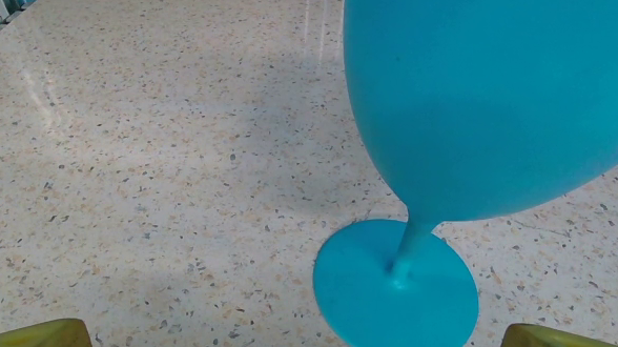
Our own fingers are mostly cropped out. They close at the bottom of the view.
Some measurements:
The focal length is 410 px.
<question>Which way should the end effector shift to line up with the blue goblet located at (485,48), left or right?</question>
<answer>right</answer>
